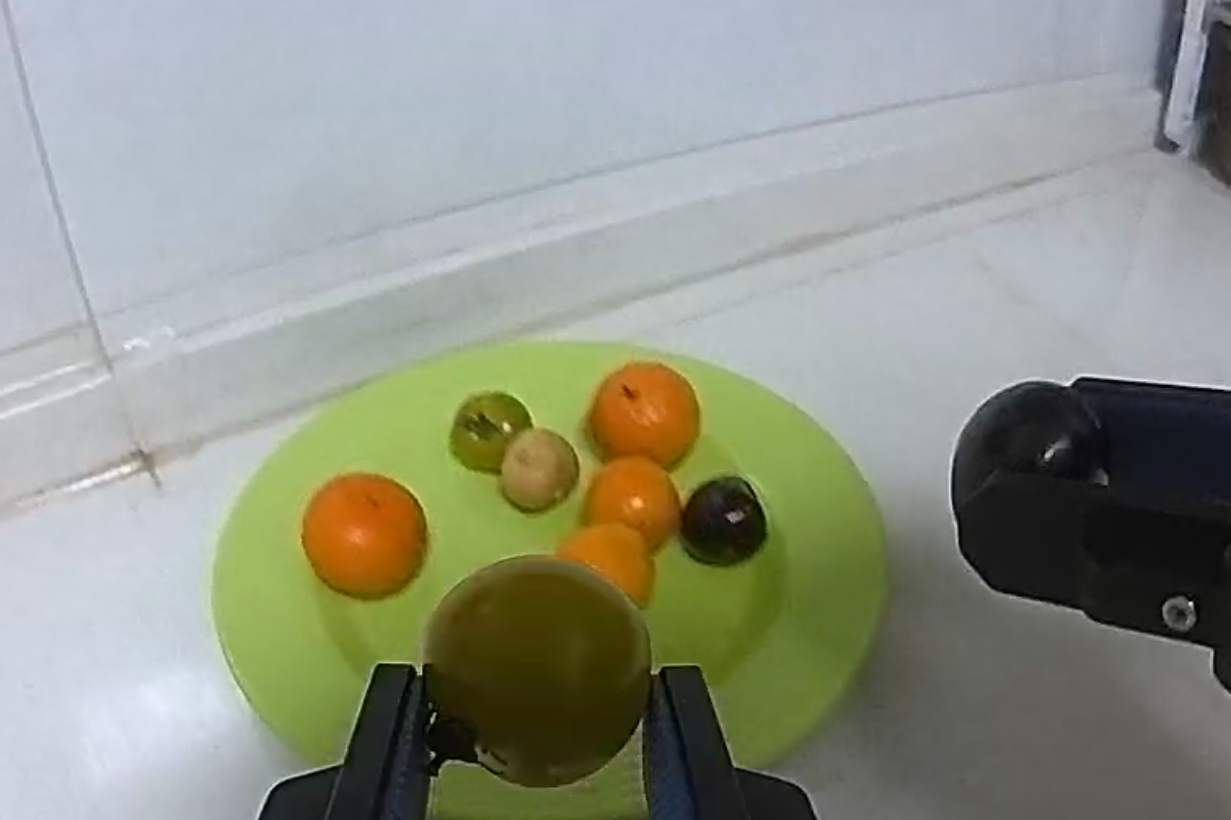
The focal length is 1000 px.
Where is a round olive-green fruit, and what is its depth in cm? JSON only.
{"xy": [540, 672], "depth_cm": 11.2}
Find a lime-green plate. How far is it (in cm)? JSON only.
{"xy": [809, 636], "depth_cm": 28.7}
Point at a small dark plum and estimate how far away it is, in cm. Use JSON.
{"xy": [723, 520], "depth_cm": 31.4}
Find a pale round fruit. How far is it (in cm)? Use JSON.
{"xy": [540, 465], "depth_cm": 33.9}
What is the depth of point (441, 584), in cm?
32.7
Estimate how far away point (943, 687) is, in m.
0.285
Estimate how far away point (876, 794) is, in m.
0.258
